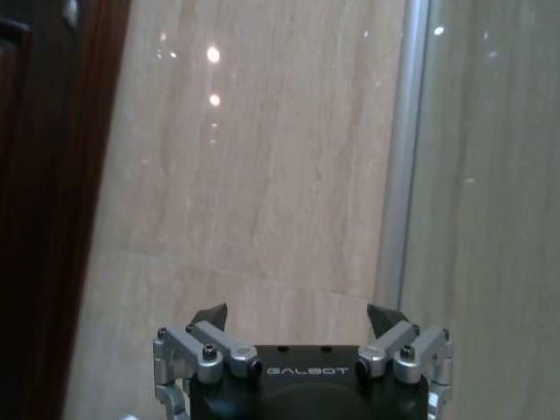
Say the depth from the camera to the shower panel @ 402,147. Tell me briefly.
Looks like 57.6 centimeters.

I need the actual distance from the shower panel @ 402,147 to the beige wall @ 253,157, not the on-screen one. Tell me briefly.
They're about 29.6 centimeters apart.

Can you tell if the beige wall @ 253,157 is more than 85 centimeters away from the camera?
no

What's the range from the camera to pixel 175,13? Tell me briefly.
Depth: 50.9 centimeters.

